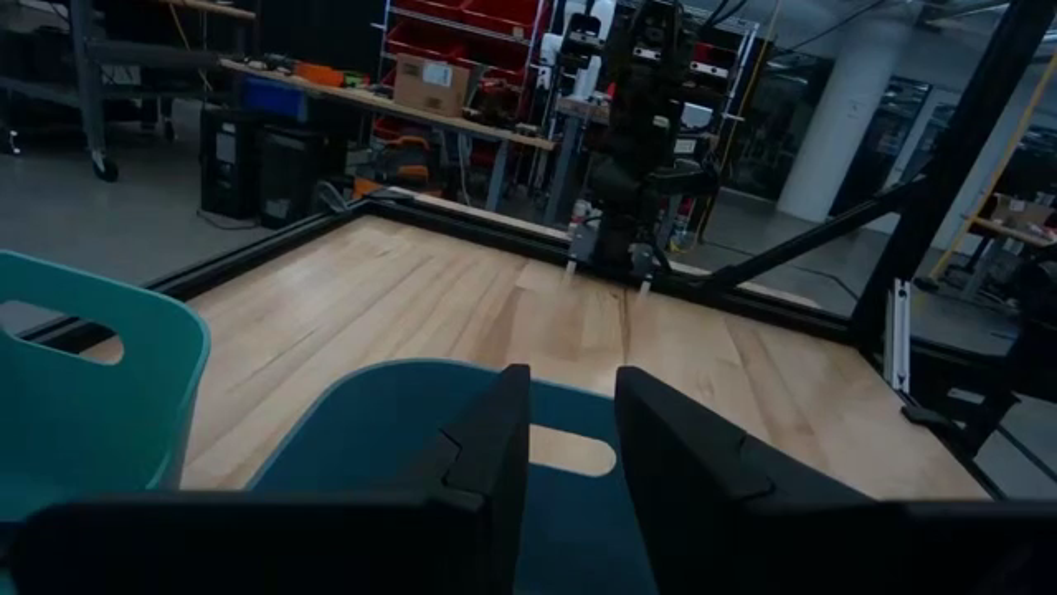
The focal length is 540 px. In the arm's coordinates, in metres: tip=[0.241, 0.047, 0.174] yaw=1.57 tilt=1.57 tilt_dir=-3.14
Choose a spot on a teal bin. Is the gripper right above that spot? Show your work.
Teal bin: pixel (93, 415)
Where the gripper would land: below the picture
Error right in the picture ≈ -0.196 m
Error up in the picture ≈ 0.120 m
Picture right, in the arm's axes = (cos(yaw), sin(yaw)) = (cos(1.57), sin(1.57)) = (0.001, 1.000)
Picture up, in the arm's axes = (-sin(yaw), cos(yaw)) = (-1.000, 0.001)
Move = error right × picture right + error up × picture up = -0.196 × (0.001, 1.000) + 0.120 × (-1.000, 0.001) = (-0.120, -0.196) m
Goal = tip + move = (0.241, 0.047) + (-0.120, -0.196) = (0.121, -0.149) m
Distance to move = √((-0.120)² + (-0.196)²) = 0.230 m
Lined up (within 0.02 m)? 0.230 ≥ 0.02, so no
